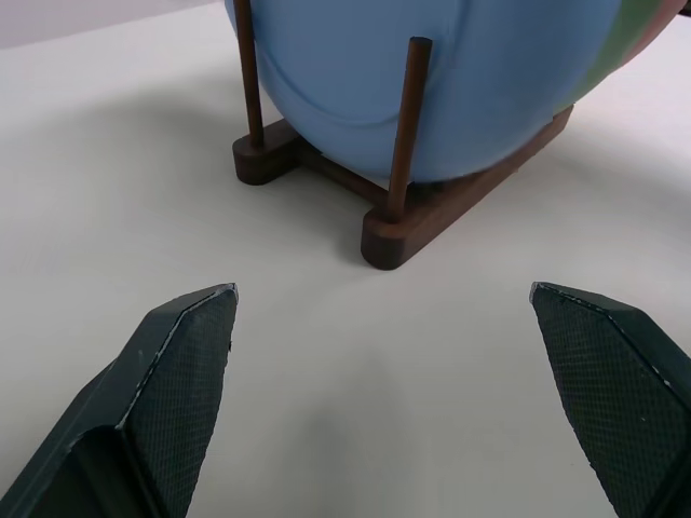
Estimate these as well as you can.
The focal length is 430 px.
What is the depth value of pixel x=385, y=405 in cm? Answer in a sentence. I'd say 14.8 centimetres.
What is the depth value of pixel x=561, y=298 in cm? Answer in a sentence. I'd say 9.0 centimetres.
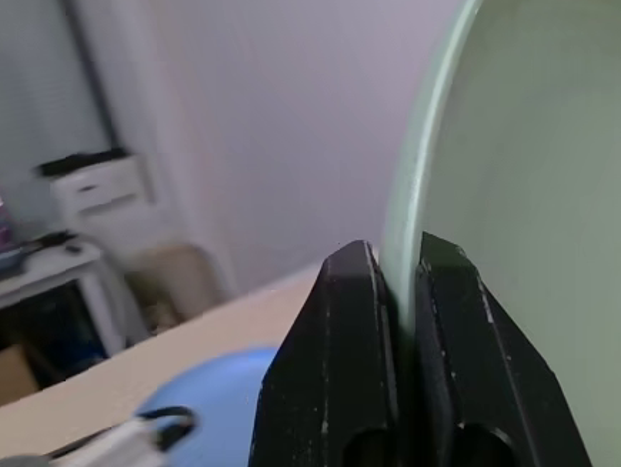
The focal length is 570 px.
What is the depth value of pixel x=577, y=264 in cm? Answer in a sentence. I'd say 13.1 centimetres.
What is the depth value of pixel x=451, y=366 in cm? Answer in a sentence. I'd say 6.4 centimetres.
